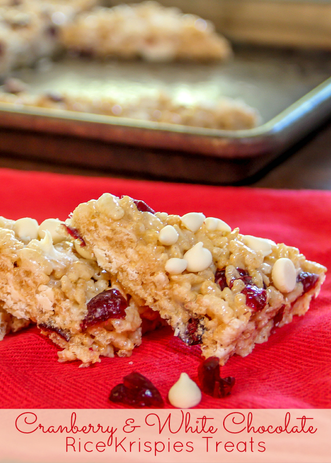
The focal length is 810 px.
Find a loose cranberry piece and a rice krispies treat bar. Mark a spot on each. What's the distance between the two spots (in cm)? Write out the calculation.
Loose cranberry piece: pixel (137, 392), depth ≈ 23.2 cm
Rice krispies treat bar: pixel (200, 273), depth ≈ 25.6 cm
Offset across the image ≈ 3.8 cm
Depth offset = 25.6 - 23.2 = 2.4 cm
Straight-line distance = √(offset across the image² + depth offset²) = √(3.8² + 2.4²) = 4.5 cm
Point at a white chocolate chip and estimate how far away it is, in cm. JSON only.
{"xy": [184, 393], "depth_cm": 23.1}
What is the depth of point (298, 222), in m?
0.34
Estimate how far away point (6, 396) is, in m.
0.23
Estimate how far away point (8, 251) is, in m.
0.26
